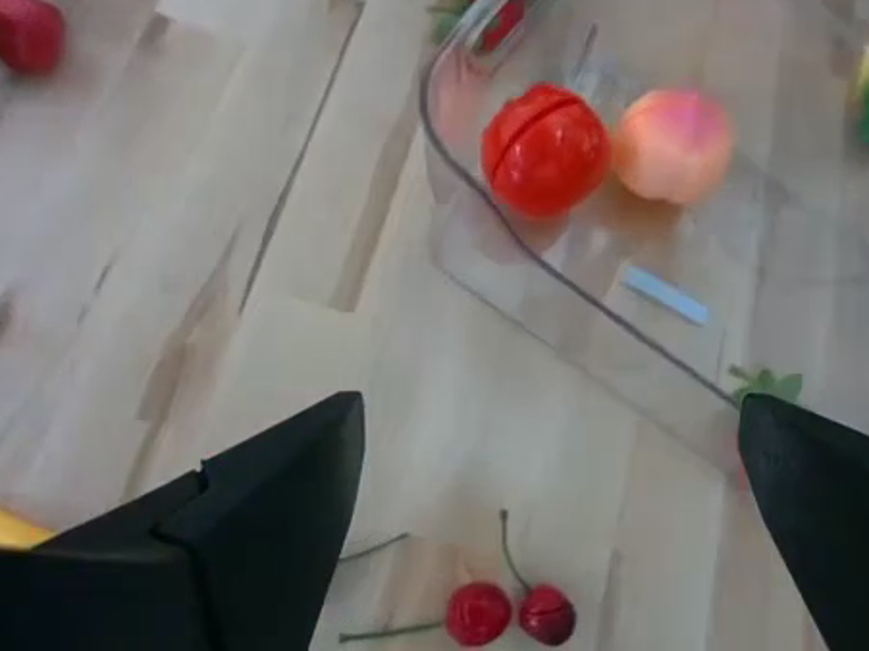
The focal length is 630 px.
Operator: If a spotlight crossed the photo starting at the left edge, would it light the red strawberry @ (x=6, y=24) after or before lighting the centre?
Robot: before
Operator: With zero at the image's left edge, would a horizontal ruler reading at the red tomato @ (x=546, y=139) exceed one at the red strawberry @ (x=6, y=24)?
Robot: yes
